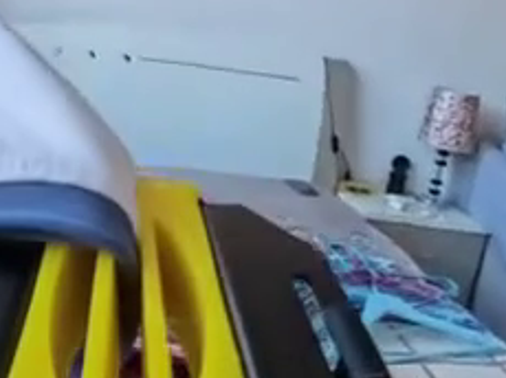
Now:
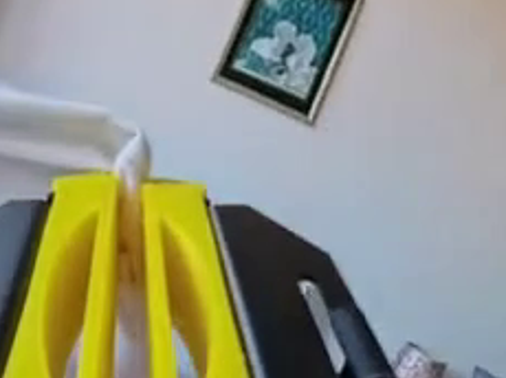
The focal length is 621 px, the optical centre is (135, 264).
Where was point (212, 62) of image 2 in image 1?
out of view
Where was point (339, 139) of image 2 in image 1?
out of view
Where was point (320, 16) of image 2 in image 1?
out of view
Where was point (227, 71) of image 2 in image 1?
out of view
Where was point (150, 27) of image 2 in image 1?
out of view
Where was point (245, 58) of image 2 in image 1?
out of view
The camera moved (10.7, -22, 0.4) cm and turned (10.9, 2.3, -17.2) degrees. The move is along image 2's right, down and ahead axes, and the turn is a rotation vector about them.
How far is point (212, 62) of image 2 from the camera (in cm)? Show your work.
Same point in image 1: out of view, so can't triangulate
Estimated depth ≈ 240.8 cm
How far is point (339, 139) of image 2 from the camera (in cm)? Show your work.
Same point in image 1: out of view, so can't triangulate
Estimated depth ≈ 244.2 cm
